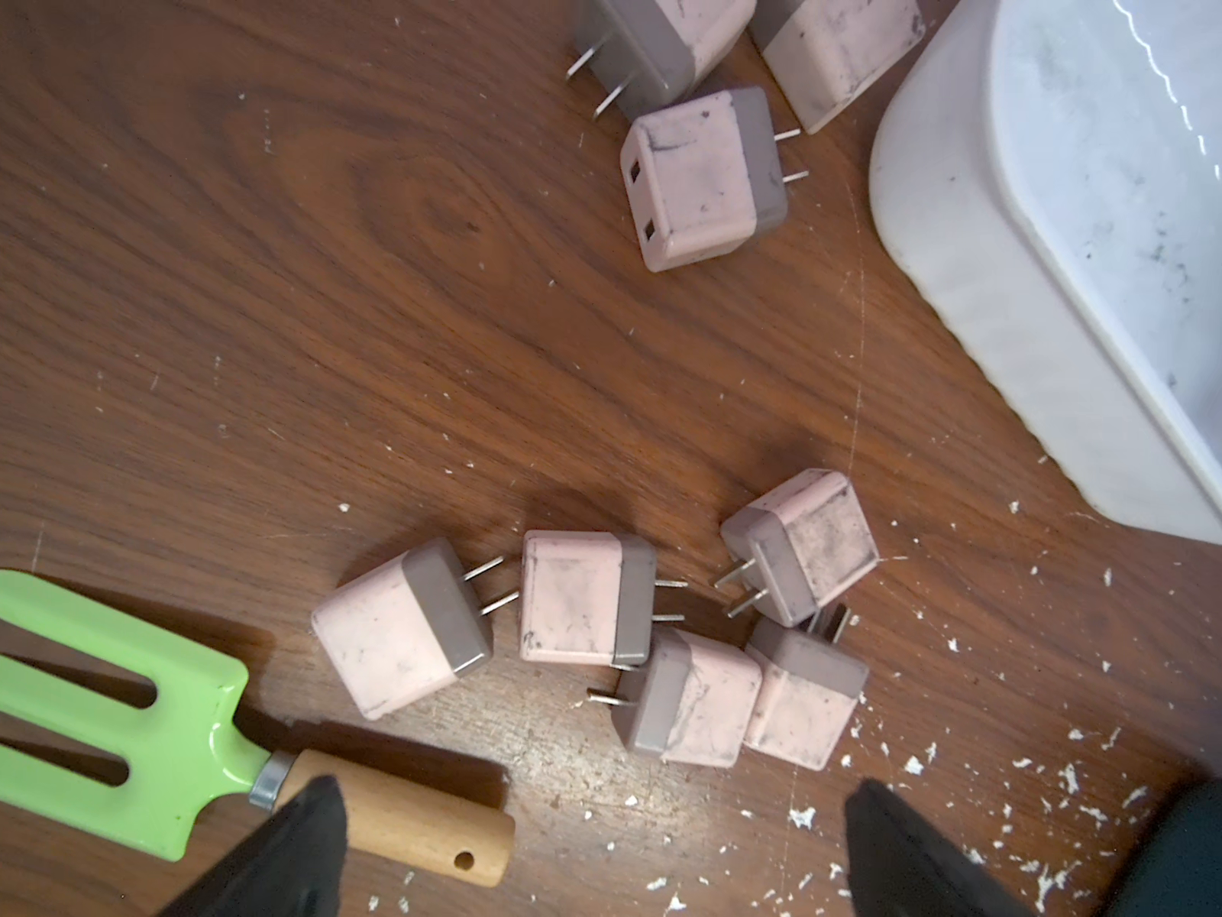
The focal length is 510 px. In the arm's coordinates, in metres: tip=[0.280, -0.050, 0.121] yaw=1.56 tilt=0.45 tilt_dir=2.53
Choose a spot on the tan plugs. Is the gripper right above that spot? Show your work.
Tan plugs: at (593, 627)
Where the gripper would land: (527, 621)
Offset right in the image ≈ 0.022 m
Offset up in the image ≈ -0.003 m
Image right, in the arm's axes = (cos(yaw), sin(yaw)) = (cos(1.56), sin(1.56)) = (0.011, 1.000)
Image up, in the arm's axes = (-sin(yaw), cos(yaw)) = (-1.000, 0.011)
Move = offset right · image right + offset up · image up = 0.022 · (0.011, 1.000) + (-0.003) · (-1.000, 0.011) = (0.003, 0.022) m
Goal = tip + move = (0.280, -0.050) + (0.003, 0.022) = (0.283, -0.028) m
Distance to move = √(0.003² + 0.022²) = 0.022 m
Lined up (within 0.02 m)? 0.022 ≥ 0.02, so no
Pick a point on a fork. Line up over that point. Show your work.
Fork: at (93, 714)
Where the gripper would land: (527, 621)
Offset right in the image ≈ -0.136 m
Offset up in the image ≈ -0.022 m
Image right, in the arm's axes = (cos(yaw), sin(yaw)) = (cos(1.56), sin(1.56)) = (0.011, 1.000)
Image up, in the arm's axes = (-sin(yaw), cos(yaw)) = (-1.000, 0.011)
Move = offset right · image right + offset up · image up = -0.136 · (0.011, 1.000) + (-0.022) · (-1.000, 0.011) = (0.021, -0.136) m
Goal = tip + move = (0.280, -0.050) + (0.021, -0.136) = (0.301, -0.186) m
Distance to move = √(0.021² + (-0.136)²) = 0.138 m
Lined up before the move (within 0.02 m)? 0.138 ≥ 0.02, so no
